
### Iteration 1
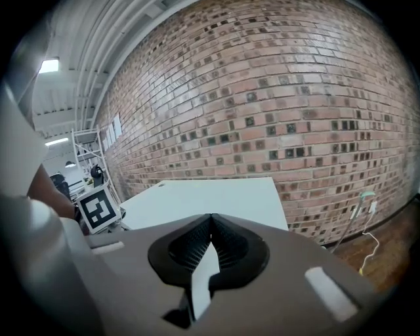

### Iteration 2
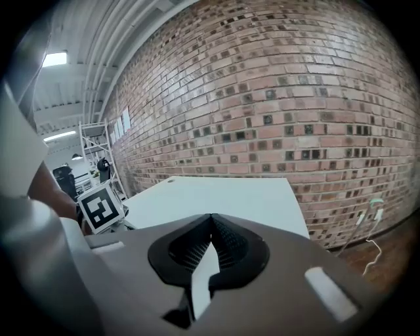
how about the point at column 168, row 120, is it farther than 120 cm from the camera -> no
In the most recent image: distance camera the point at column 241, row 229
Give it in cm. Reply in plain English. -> I'd say 7.1 cm.
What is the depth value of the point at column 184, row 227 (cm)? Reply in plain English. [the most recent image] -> It's roughly 7.2 cm from the lens.
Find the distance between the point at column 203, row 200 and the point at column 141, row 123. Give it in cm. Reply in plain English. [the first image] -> Close to 87.5 cm.
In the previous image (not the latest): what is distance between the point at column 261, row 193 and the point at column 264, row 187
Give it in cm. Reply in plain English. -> I'd say 4.9 cm.
